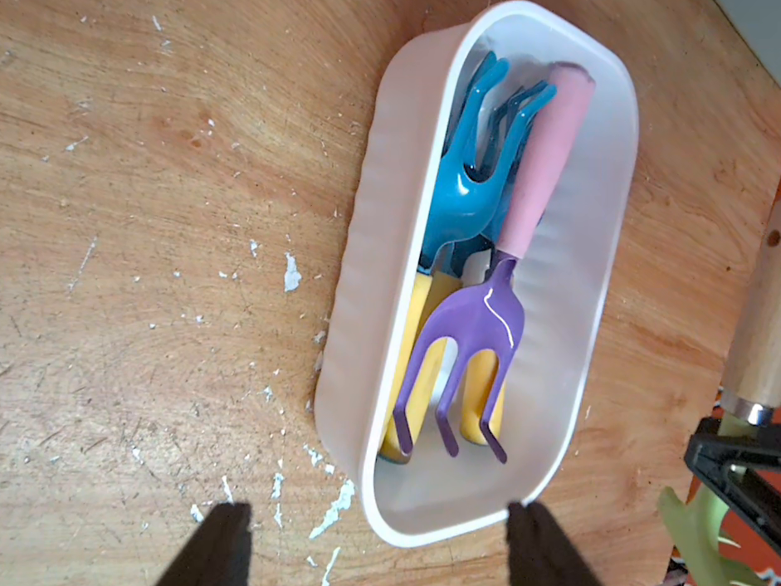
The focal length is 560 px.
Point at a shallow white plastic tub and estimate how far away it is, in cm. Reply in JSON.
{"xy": [442, 495], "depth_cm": 30.2}
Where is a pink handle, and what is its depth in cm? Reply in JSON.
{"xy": [558, 122], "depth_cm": 31.1}
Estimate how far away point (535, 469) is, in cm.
33.3
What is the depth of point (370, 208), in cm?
27.0
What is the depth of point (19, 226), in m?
0.202
